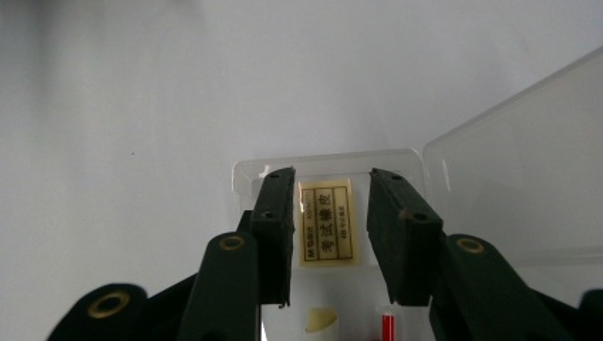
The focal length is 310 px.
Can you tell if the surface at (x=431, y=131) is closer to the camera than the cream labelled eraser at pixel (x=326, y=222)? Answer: No
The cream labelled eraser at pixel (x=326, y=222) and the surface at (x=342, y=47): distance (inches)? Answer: 3.7 in
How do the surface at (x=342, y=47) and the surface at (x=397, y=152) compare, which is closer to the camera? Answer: The surface at (x=397, y=152)
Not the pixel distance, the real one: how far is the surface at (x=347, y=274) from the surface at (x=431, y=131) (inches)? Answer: 2.9 in
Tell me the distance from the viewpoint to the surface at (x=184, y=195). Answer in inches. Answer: 5.6 in
